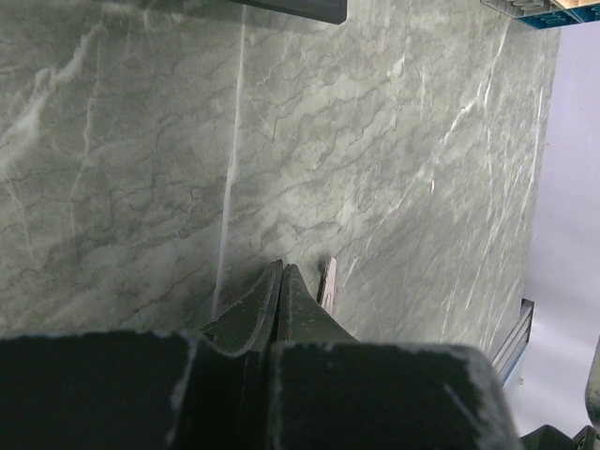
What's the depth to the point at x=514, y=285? 443 mm
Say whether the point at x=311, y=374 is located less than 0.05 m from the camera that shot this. yes
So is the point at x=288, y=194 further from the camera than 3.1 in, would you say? yes
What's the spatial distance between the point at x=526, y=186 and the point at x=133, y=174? 409 mm
